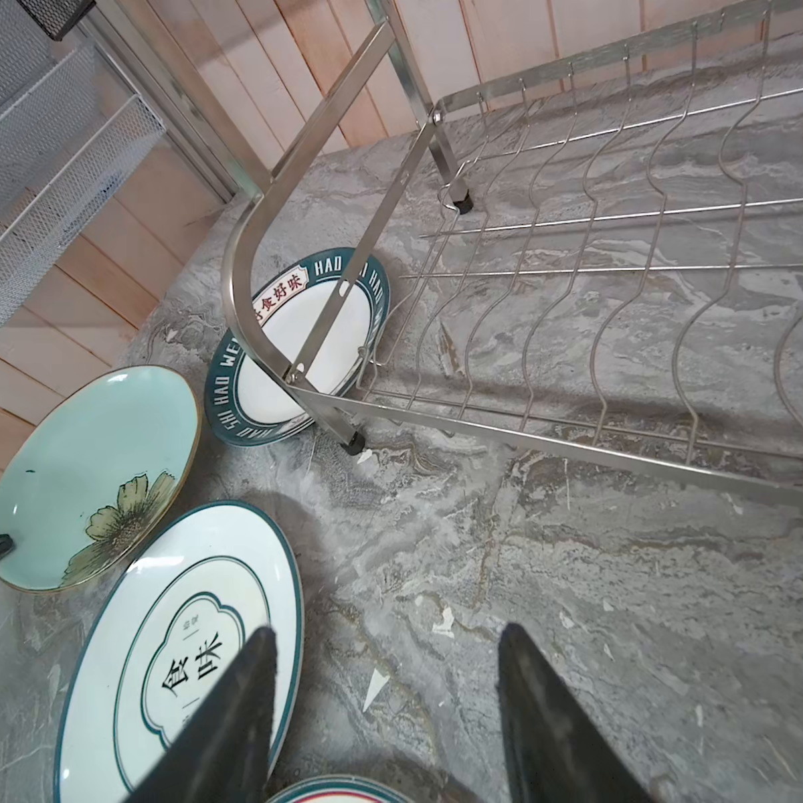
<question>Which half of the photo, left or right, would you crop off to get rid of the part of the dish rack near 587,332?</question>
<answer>Right</answer>
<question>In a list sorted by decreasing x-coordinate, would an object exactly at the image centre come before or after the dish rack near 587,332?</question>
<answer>After</answer>
